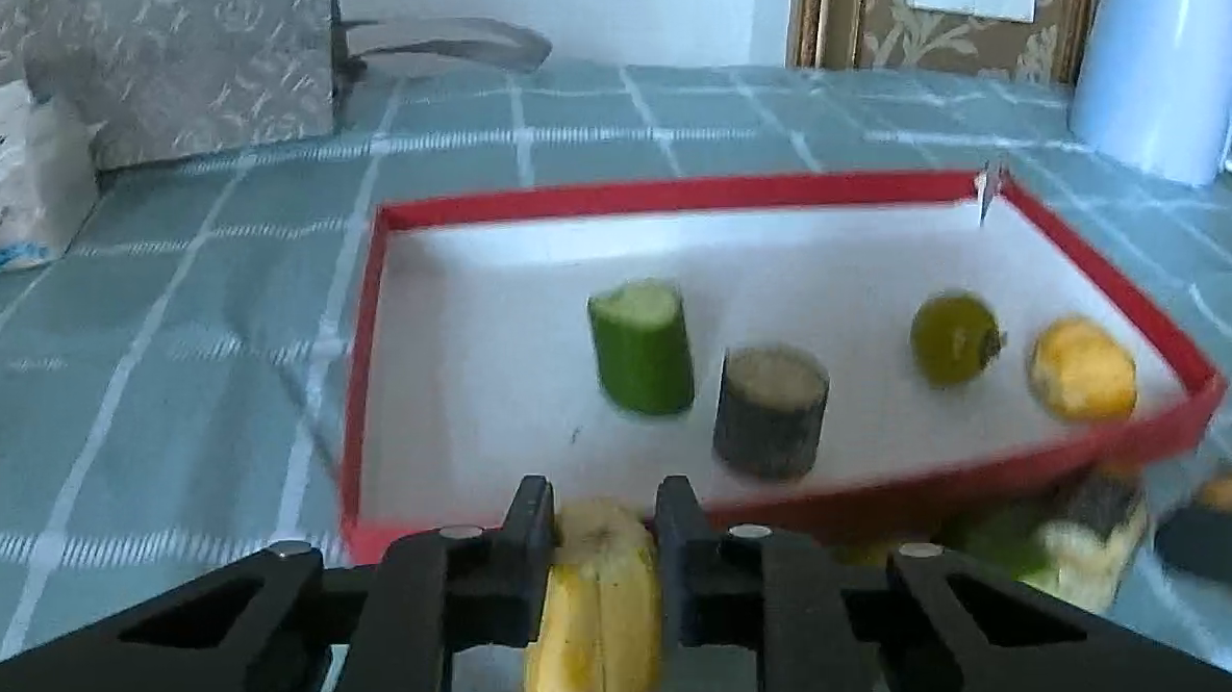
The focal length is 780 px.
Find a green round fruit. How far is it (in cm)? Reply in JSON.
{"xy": [956, 339], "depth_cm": 27.2}
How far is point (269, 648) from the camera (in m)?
0.071
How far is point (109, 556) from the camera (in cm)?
20.0
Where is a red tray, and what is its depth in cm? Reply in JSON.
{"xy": [904, 501], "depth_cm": 20.3}
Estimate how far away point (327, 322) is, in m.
0.313
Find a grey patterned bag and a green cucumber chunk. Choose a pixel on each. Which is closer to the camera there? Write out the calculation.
Grey patterned bag: pixel (185, 58), depth: about 43.3 cm
Green cucumber chunk: pixel (644, 347), depth: about 25.2 cm
Compare the depths: 25.2 < 43.3
Closer to the camera: green cucumber chunk
